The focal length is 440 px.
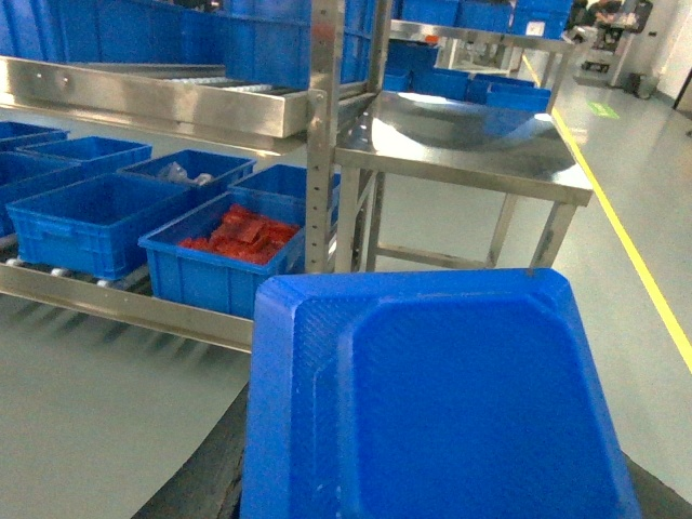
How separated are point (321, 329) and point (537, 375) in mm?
33

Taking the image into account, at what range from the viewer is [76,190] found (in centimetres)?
138.0

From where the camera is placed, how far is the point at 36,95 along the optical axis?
84.3 centimetres

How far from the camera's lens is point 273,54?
1.196 metres

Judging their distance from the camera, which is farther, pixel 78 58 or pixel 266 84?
pixel 266 84

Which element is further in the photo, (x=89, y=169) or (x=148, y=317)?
(x=89, y=169)

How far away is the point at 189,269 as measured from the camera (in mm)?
1075

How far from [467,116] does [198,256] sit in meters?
0.861

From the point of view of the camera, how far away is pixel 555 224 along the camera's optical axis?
37.06 inches

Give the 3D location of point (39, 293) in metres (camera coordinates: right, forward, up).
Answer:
(-0.866, 1.188, -0.065)

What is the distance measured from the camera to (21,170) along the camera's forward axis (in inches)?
63.89

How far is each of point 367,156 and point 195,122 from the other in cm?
35.3

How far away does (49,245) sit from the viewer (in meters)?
1.180

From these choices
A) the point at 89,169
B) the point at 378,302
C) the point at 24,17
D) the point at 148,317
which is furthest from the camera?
the point at 89,169

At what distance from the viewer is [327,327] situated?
0.070 meters

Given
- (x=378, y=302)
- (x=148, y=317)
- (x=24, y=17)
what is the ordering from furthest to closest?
(x=148, y=317), (x=24, y=17), (x=378, y=302)

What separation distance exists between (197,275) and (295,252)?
0.853 feet

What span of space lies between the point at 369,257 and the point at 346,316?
171.3 centimetres

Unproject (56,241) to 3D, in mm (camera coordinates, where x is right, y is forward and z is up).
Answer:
(-804, 1167, 76)

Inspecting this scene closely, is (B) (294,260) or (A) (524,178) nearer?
(A) (524,178)

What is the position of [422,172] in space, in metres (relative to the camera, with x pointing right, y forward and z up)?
(0.143, 0.942, 0.211)

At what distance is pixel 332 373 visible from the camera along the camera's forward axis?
2.61 inches

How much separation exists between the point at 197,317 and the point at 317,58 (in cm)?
67.8
